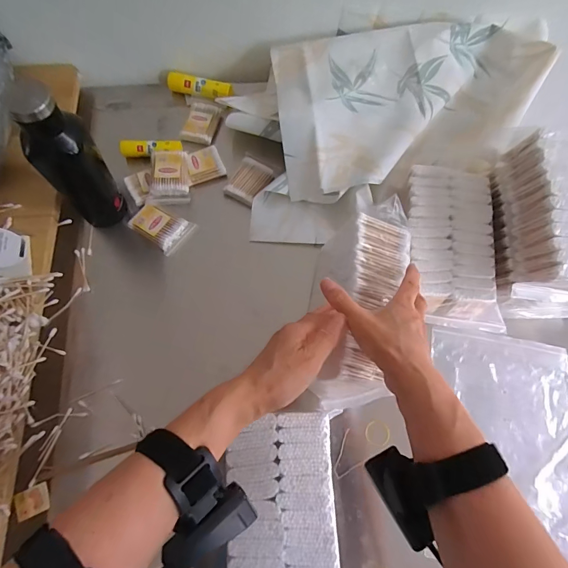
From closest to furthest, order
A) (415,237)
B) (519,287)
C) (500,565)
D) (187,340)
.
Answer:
(500,565), (519,287), (415,237), (187,340)

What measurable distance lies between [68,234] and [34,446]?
289mm

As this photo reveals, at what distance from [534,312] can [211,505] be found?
46.4cm

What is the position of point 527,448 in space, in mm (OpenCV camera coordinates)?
(311, 211, 463)

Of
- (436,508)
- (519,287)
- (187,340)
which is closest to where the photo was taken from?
(436,508)

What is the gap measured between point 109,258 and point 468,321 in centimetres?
55.0

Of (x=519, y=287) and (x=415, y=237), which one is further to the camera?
(x=415, y=237)

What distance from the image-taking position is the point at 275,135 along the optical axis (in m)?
0.568

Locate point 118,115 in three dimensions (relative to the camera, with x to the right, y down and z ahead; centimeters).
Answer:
(-29.5, -29.8, 64.2)

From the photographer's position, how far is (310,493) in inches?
14.99

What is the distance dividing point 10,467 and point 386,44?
765 millimetres

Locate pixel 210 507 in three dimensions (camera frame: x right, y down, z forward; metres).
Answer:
(-0.055, 0.168, 0.272)

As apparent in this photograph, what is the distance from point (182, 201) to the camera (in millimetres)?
554

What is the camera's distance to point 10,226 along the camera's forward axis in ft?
1.665

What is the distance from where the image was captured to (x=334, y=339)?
324 mm

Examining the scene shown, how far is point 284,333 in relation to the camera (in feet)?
1.102

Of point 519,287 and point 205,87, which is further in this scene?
point 205,87

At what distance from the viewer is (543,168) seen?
43.0cm

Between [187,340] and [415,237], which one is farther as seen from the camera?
[187,340]

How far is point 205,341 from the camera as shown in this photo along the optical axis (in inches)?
29.67

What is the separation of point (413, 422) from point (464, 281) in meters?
0.249

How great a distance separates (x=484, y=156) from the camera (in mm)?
529

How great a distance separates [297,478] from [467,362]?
11.09 inches
